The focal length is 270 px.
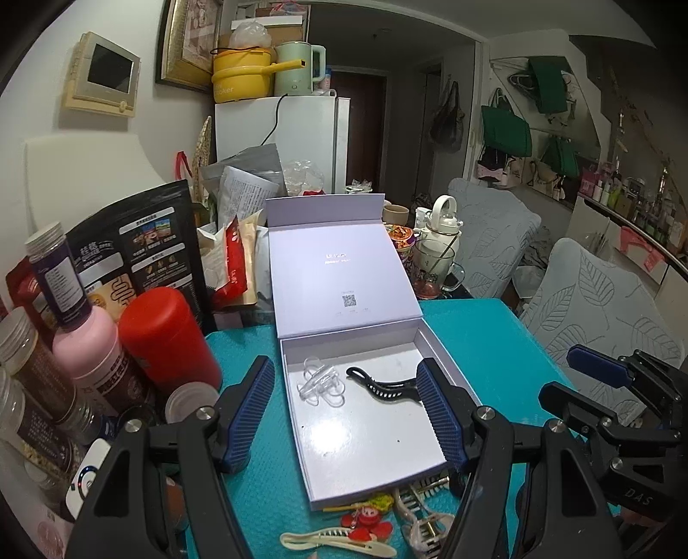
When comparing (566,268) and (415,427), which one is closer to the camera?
(415,427)

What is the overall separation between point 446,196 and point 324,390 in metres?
0.48

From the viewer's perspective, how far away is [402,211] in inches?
32.23

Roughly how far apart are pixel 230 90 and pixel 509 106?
6.308 ft

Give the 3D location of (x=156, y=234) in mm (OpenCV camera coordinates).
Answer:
(-252, -77, 288)

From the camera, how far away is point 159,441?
0.196 feet

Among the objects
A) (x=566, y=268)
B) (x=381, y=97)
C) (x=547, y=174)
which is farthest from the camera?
(x=381, y=97)

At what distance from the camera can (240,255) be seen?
398 millimetres

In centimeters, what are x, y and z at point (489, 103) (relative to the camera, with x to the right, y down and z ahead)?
(108.0, -137.3, 134.6)

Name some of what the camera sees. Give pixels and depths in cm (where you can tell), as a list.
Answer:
- clear clip (318,383)
- black hair clip (381,386): 33.6 cm
- teal tabletop (486,340): 43.0 cm
- lavender box (430,344): 38.0 cm
- cream clip (340,544)
- red ornament clip (366,523)

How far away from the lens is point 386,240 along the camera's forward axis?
480mm

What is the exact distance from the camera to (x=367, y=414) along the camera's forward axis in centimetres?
31.9

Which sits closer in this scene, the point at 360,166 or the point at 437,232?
the point at 437,232

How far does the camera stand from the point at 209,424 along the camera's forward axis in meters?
0.07

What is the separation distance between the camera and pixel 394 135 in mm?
3126

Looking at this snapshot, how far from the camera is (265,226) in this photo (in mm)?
482

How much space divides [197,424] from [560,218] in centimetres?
241.6

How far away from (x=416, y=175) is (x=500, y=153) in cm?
144.1
